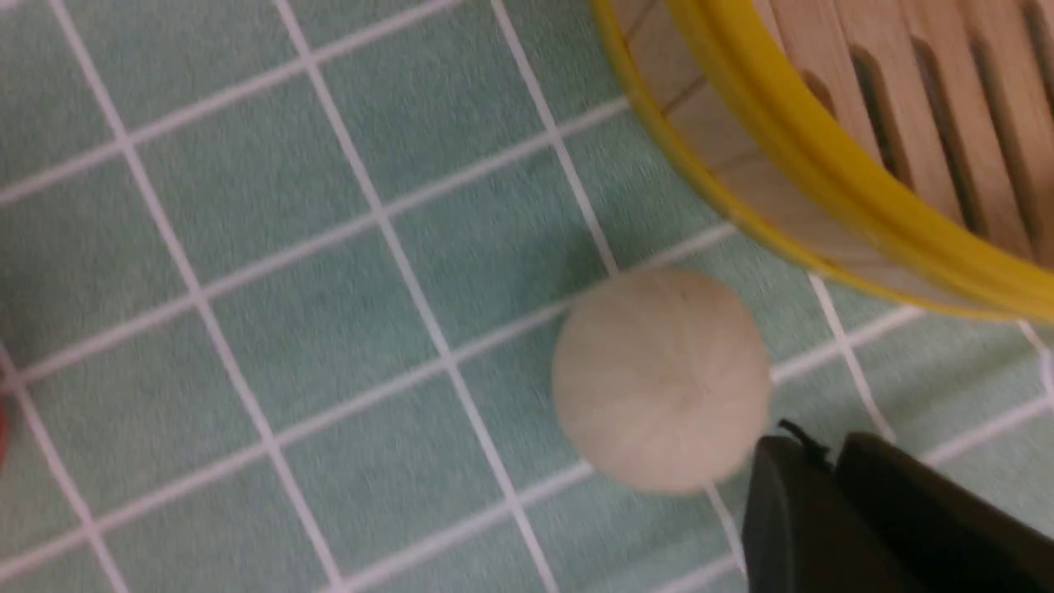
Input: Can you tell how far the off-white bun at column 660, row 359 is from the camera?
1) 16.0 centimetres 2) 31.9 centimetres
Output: 1) 16.0 centimetres
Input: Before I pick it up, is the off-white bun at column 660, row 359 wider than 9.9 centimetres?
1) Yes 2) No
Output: 2) No
